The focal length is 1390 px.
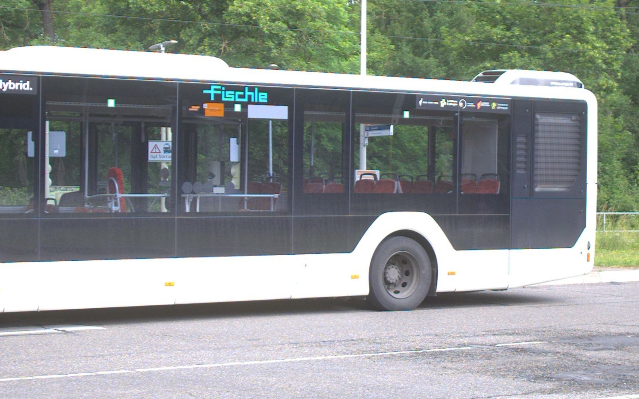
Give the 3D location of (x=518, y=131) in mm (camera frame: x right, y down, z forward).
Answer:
(2576, -873, 18091)

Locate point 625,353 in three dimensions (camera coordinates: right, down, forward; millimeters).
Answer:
(2889, 1445, 13183)

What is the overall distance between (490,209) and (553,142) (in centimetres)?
144

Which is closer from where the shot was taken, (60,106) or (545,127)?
(60,106)

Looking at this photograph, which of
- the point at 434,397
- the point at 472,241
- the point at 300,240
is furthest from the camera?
the point at 472,241

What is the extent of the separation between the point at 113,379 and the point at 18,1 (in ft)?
177

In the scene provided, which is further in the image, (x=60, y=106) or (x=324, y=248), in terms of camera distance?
(x=324, y=248)

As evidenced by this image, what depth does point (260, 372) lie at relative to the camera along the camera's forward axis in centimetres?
1159

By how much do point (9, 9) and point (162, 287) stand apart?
50.0 meters

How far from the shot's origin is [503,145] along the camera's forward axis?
18.3 meters

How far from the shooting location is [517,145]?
18073 mm

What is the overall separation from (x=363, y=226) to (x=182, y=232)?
2.39 m

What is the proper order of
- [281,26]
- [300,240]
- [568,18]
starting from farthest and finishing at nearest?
[568,18]
[281,26]
[300,240]

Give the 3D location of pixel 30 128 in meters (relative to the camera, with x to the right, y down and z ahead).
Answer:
(-2.98, -0.73, 14.30)

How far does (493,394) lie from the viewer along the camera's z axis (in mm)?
10358

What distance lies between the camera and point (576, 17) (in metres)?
53.3

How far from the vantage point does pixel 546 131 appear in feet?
59.5

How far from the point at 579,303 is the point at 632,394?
8506 millimetres

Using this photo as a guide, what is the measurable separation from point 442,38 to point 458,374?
5600 cm

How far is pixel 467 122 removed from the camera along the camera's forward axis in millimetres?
17758

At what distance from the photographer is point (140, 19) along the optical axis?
44479 millimetres

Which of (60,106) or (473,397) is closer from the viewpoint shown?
(473,397)

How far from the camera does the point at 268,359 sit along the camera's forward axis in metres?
12.5
